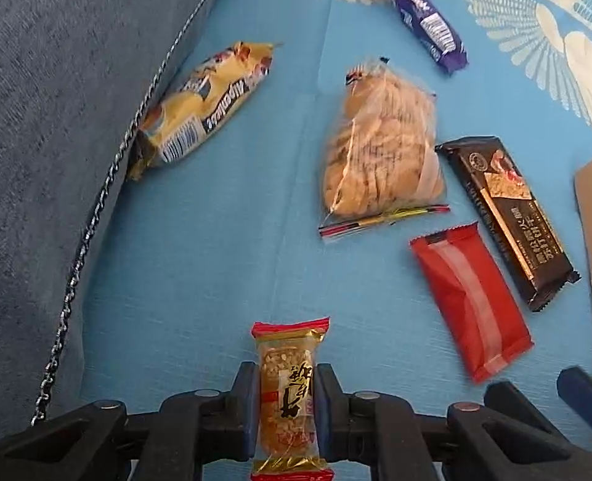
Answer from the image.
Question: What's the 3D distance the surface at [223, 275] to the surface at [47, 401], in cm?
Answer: Approximately 9.9 centimetres.

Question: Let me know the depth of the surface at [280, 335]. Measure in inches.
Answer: About 5.7 inches.

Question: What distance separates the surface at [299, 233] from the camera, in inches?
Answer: Somewhere near 8.9 inches.

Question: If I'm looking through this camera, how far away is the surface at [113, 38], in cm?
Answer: 12.4 centimetres.

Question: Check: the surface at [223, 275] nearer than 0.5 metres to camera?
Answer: Yes

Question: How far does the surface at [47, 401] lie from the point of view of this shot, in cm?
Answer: Around 12.9 centimetres.

